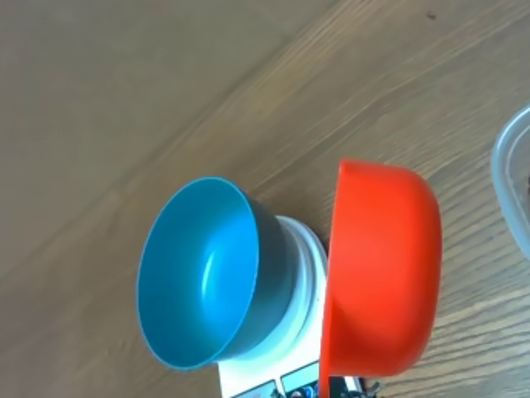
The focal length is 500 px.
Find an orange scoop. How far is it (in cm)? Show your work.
Location: (384, 256)
Endpoints: (327, 290), (436, 300)
Size in pixels = √((436 − 327)² + (300 − 290)²) = 109 px
True size ≈ 2.2 cm
Depth = focal length × true size / size in pixels = 500 × 2.2 / 109 = 10.1 cm
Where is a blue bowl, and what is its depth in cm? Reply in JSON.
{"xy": [216, 275], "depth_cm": 50.1}
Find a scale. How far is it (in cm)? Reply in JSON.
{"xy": [278, 366], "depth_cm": 45.4}
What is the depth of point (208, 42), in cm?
57.0
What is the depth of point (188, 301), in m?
0.495
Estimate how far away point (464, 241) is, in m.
0.395
